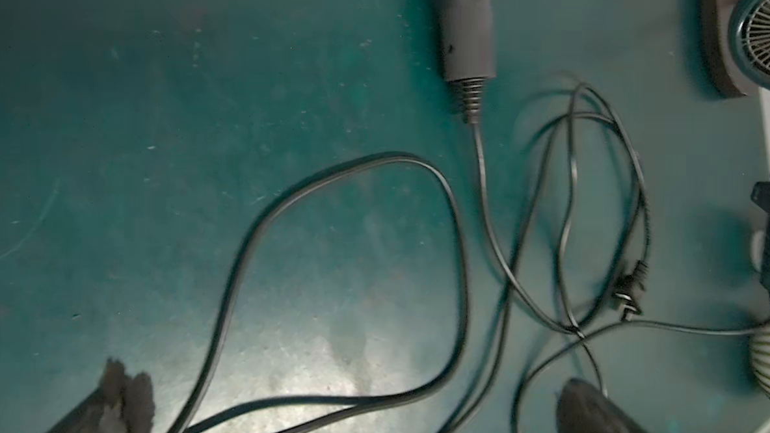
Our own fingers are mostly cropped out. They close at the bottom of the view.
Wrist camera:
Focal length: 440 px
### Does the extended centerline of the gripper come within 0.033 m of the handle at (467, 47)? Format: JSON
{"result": false}

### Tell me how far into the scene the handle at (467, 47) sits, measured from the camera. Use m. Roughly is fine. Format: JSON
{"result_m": 0.28}

